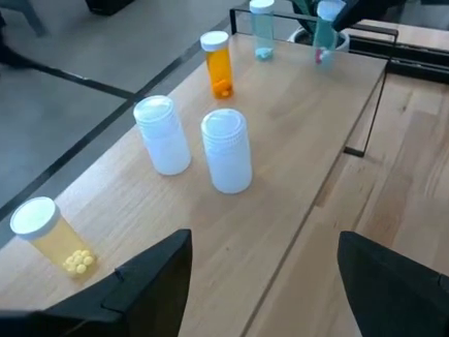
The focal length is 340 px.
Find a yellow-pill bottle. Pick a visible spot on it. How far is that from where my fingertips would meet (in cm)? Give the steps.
Where the fingertips would meet: at (272, 247), depth ≈ 11.0 cm
Yellow-pill bottle: at (213, 39), depth ≈ 31.5 cm
Ahead = object depth - fingertip depth = 31.5 - 11.0 = 20.5 cm
Right of the fingertips ≈ -3.7 cm
Down from the fingertips ≈ -16.0 cm
Distance = √(ahead² + right² + down²) = √(20.5² + (-3.7)² + (-16.0)²) = 26.3 cm
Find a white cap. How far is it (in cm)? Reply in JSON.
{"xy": [36, 216], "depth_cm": 19.5}
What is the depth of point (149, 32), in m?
2.715
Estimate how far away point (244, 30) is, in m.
0.435
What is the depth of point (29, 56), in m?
2.659
